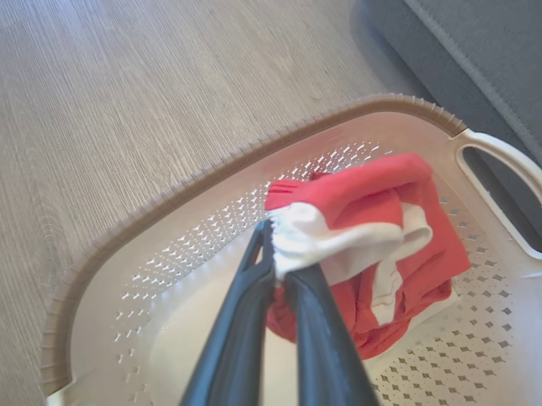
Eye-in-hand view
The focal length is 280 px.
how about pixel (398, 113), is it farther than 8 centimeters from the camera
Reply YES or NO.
YES

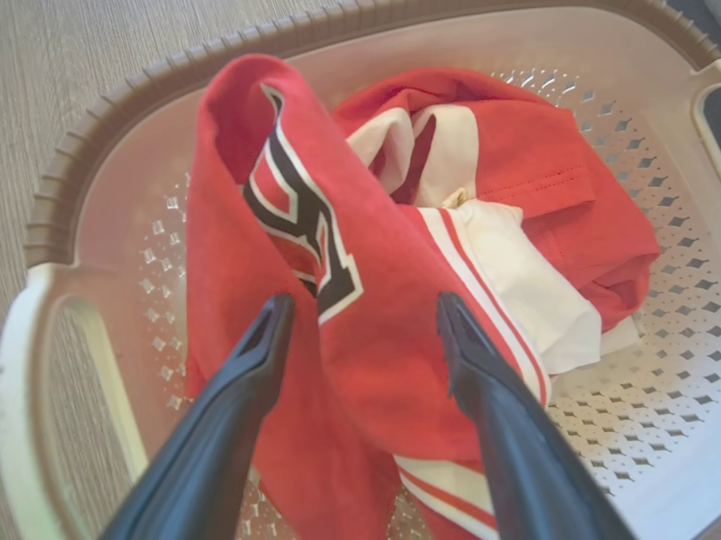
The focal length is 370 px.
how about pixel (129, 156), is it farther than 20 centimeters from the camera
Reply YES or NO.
NO

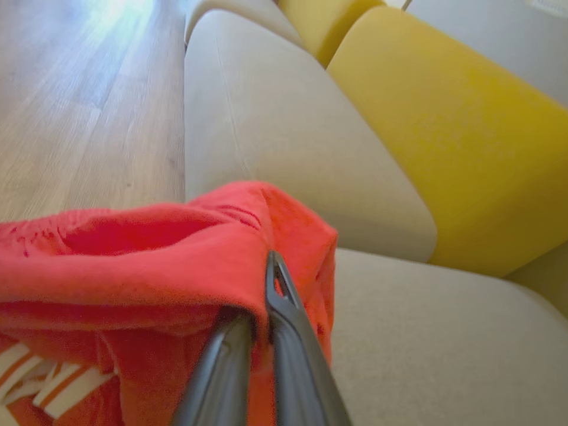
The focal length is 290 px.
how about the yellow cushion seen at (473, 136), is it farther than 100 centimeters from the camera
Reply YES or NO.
NO

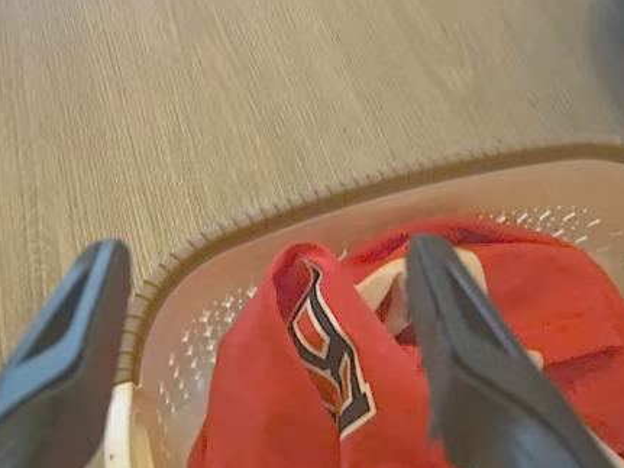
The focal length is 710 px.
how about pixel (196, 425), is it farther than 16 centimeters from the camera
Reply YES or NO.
YES

